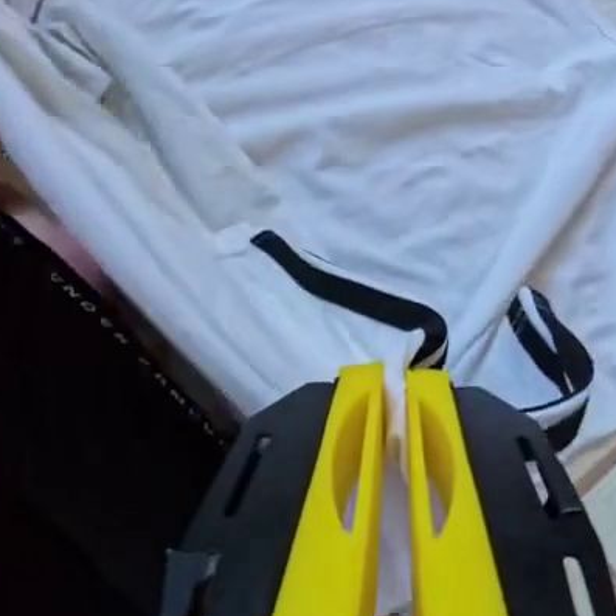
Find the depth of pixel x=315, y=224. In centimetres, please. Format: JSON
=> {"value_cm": 26.4}
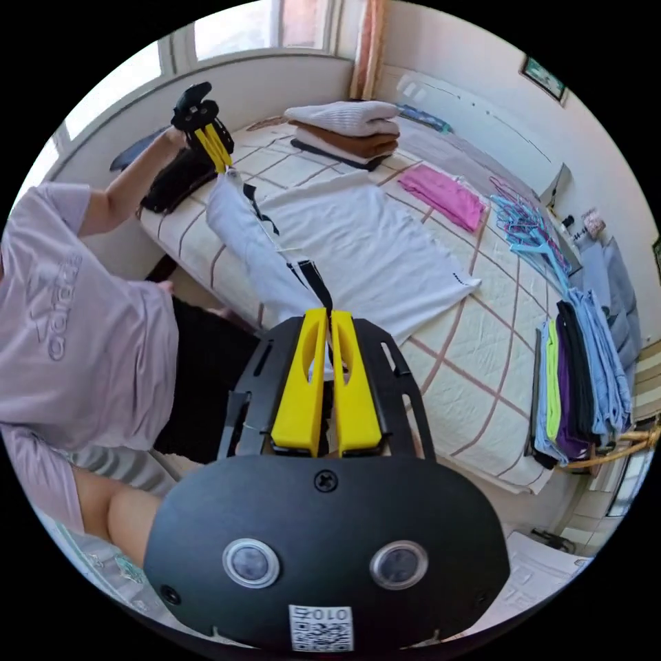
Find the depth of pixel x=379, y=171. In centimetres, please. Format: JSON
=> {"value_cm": 56.4}
